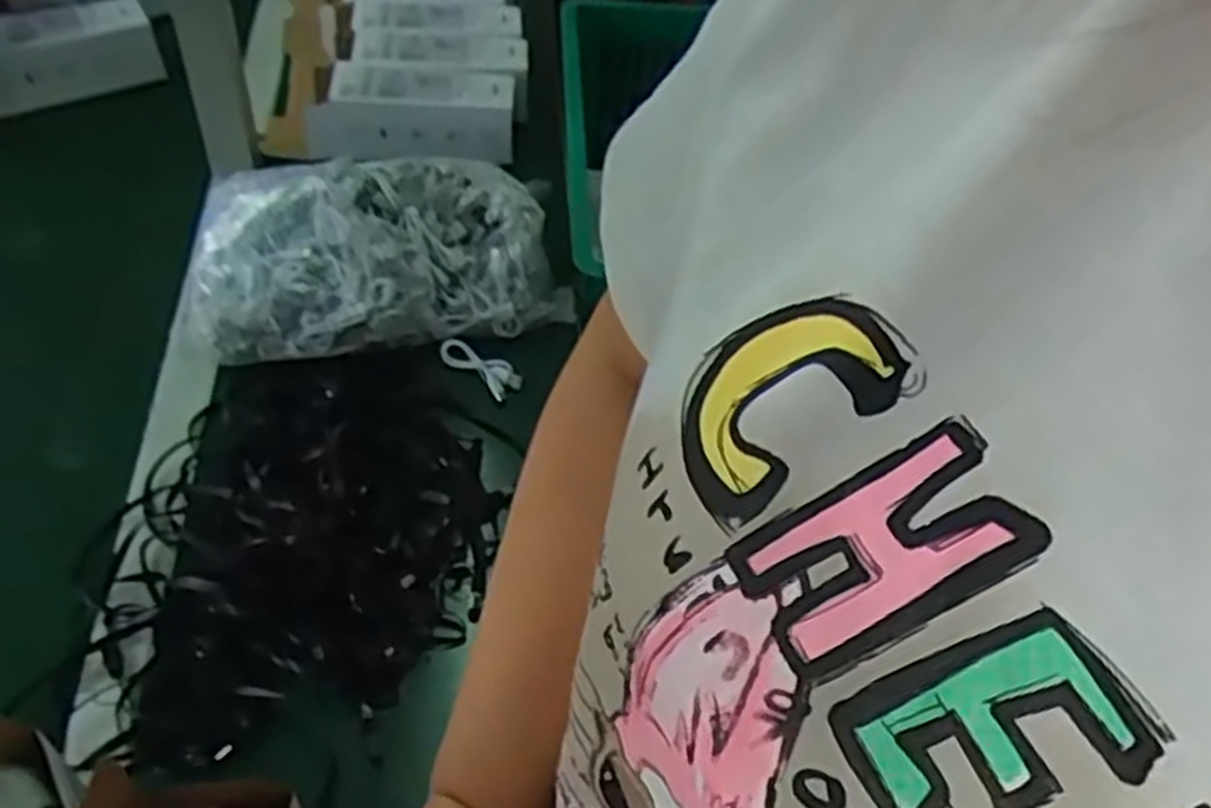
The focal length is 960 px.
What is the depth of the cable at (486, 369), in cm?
79.2
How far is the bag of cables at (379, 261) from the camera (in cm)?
80.6
